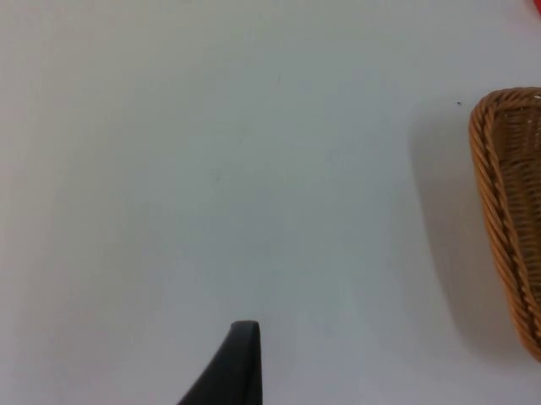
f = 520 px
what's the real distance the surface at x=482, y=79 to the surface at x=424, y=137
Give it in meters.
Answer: ~0.080 meters
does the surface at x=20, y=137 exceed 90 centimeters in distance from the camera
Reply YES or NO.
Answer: NO
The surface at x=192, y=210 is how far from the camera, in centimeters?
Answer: I'd estimate 40.6 centimeters.
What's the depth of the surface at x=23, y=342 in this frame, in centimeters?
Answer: 36.9 centimeters or so.
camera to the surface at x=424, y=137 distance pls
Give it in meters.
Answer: Looks like 0.431 meters.
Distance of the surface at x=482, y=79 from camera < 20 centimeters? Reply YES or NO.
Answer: NO
